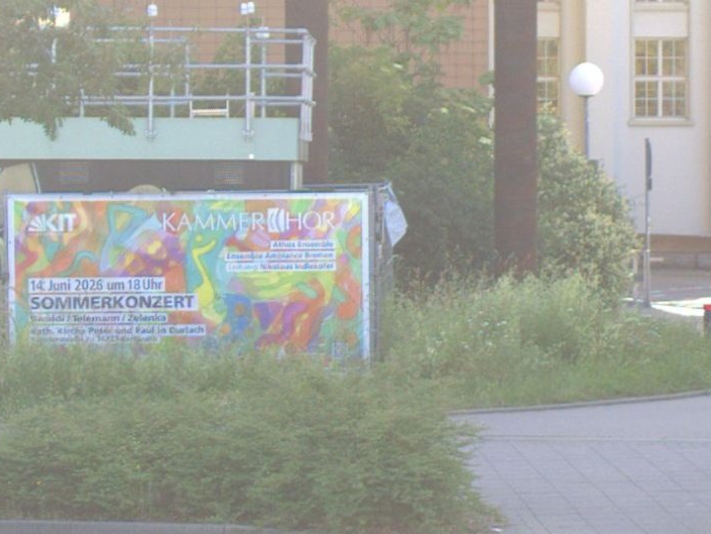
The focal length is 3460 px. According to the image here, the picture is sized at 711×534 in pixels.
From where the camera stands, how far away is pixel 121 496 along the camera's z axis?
73.0ft

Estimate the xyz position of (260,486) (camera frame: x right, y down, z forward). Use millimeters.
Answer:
(-608, 1403, 22237)

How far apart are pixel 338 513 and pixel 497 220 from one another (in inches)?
823

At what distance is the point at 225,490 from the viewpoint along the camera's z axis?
2212 centimetres

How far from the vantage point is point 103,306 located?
1271 inches

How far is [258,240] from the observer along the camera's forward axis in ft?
107

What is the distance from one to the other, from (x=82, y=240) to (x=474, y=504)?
10747mm

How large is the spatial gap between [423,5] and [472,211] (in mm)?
8221

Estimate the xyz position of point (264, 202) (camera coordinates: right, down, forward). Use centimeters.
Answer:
(-86, -60, 3250)

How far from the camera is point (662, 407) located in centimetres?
3153

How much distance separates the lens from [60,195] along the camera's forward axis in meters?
32.2

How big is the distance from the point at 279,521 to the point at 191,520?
0.69m

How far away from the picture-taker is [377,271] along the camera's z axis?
3265 centimetres

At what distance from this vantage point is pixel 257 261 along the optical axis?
107ft

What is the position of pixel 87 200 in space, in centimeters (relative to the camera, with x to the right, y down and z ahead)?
(-251, -62, 3224)

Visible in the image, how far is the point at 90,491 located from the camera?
2250cm
